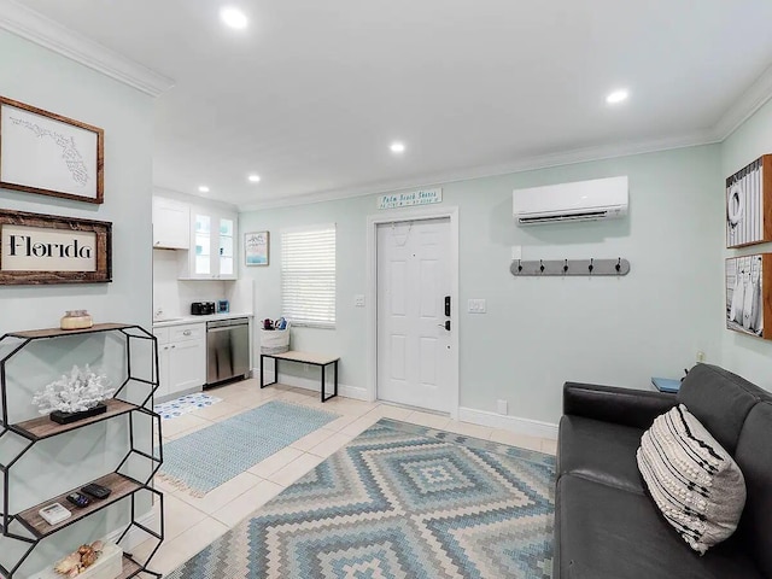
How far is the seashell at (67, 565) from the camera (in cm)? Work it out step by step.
Edge pixels: (55, 566), (80, 566)
Actual span: about 10.5 cm
Apparent span = 80 - 55 = 25 px
Focal length: about 360 px
Depth = focal length * actual span / apparent span = 360 * 10.5 / 25 = 151.2 cm
